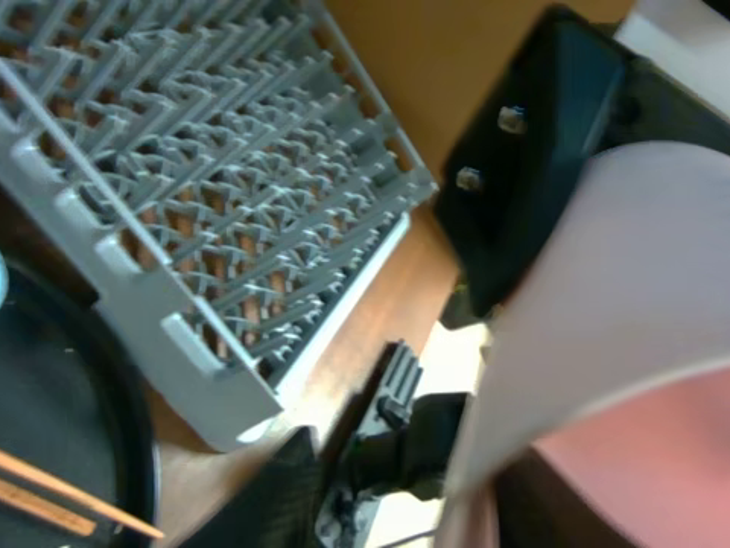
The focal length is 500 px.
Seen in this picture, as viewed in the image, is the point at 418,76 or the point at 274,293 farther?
the point at 418,76

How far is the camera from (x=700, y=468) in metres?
0.112

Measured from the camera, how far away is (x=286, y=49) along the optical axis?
70.9cm

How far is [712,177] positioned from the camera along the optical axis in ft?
0.314

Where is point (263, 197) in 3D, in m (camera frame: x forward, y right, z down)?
(0.559, -0.111, -0.085)

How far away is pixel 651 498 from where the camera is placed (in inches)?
4.56

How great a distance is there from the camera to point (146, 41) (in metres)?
0.532

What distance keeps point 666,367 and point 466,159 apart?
89 millimetres

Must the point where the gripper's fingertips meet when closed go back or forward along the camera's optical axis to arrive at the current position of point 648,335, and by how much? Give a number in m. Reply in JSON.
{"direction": "back", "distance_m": 0.027}

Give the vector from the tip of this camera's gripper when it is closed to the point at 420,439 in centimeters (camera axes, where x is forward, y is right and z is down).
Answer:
(35.6, 4.4, 11.8)

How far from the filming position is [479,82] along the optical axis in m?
0.698

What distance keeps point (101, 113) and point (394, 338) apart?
439 millimetres

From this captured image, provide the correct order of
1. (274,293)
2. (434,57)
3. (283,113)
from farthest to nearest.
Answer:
(434,57), (283,113), (274,293)

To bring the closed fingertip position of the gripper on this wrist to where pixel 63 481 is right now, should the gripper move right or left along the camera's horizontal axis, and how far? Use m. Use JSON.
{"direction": "left", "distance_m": 0.199}

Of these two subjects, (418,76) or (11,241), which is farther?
(418,76)

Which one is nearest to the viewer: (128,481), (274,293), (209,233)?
(128,481)

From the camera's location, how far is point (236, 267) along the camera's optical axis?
0.524m

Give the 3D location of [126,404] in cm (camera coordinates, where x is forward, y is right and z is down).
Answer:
(38.6, -17.8, 9.8)

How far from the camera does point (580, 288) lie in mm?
85

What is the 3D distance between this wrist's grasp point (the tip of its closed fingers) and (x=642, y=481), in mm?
68

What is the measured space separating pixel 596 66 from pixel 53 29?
47.7 cm

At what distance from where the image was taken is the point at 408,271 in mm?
802

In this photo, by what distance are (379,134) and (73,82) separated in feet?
1.287

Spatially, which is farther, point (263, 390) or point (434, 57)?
point (434, 57)

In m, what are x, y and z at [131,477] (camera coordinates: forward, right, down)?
(0.373, -0.169, 0.148)

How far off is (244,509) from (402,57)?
0.744 m

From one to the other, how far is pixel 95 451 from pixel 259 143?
0.368m
